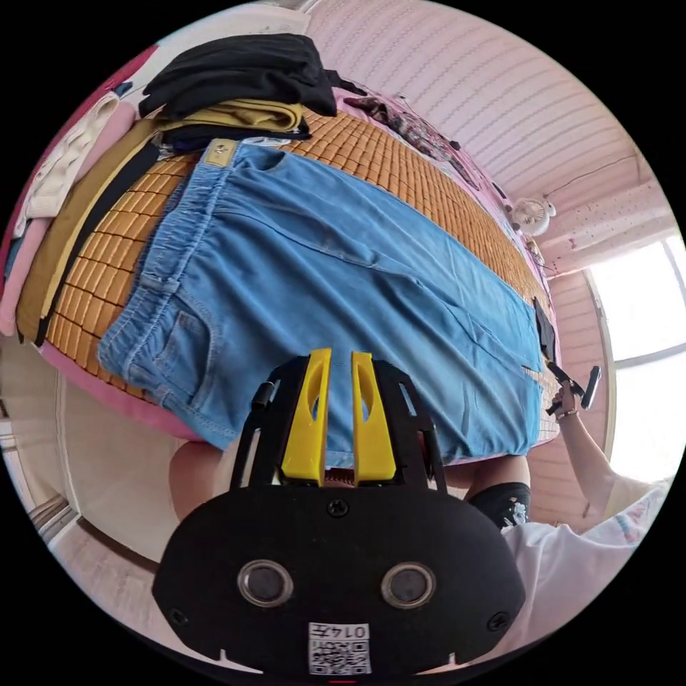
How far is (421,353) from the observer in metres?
0.276

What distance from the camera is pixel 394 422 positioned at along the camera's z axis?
77 millimetres

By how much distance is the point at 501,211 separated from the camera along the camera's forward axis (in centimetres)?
81.4

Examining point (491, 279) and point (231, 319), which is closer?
point (231, 319)

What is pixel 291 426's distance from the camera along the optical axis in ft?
0.243

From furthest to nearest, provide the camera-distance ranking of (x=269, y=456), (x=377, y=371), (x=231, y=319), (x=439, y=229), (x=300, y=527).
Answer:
1. (x=439, y=229)
2. (x=231, y=319)
3. (x=377, y=371)
4. (x=269, y=456)
5. (x=300, y=527)

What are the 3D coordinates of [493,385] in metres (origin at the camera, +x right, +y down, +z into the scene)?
(0.311, 0.077, 0.357)

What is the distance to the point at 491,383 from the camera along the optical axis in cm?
35.3

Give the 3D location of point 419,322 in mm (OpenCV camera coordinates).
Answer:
(105, -38, 279)

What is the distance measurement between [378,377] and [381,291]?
188mm

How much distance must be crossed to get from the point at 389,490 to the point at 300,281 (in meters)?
0.209

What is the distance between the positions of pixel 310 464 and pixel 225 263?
0.210m

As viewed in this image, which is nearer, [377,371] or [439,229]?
[377,371]

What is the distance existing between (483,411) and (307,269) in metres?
0.395

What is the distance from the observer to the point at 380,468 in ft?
0.200

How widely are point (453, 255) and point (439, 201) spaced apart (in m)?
0.207

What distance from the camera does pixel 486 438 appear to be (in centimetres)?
33.5

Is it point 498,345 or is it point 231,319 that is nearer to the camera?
point 231,319

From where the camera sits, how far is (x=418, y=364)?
0.271m

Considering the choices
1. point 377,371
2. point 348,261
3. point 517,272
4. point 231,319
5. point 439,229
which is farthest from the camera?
point 517,272

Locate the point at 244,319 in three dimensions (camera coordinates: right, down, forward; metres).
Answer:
(-0.103, -0.030, 0.185)

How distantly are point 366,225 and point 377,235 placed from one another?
23 mm

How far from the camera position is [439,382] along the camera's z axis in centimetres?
28.4
